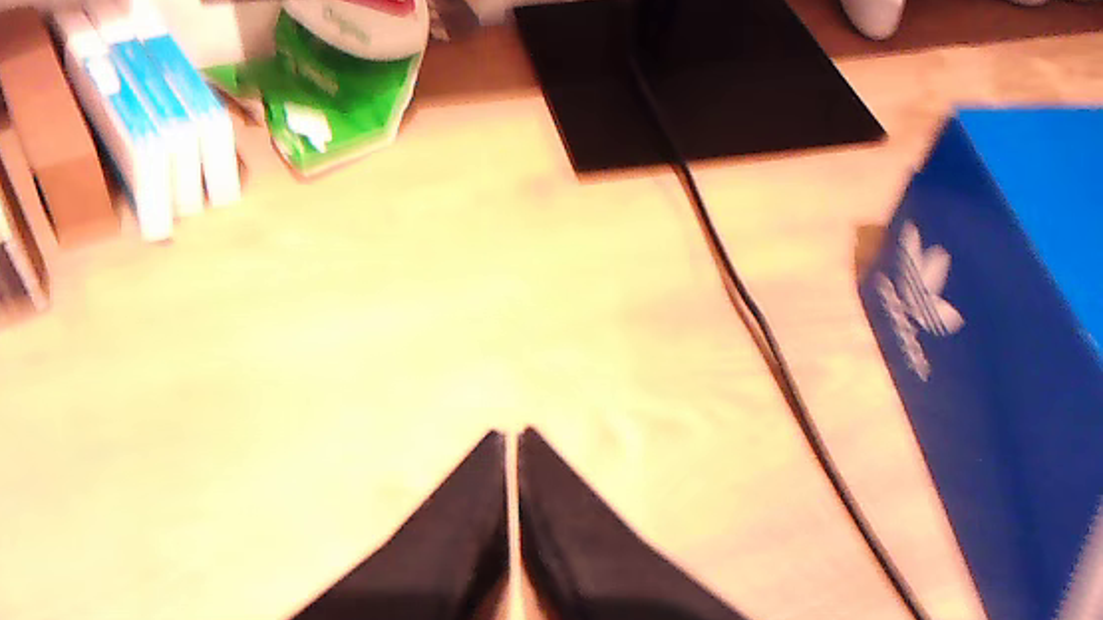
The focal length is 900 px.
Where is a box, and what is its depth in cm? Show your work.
Pixel: (980, 289)
Edges: (980, 110), (980, 595)
Size in pixels = 595 - 110 = 485 px
Physical size ≈ 18.7 cm
Distance from the camera = focal length · physical size / size in pixels = 900 · 18.7 / 485 = 34.7 cm
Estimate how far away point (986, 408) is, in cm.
33.0
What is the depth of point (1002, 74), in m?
0.580
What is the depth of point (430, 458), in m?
0.374
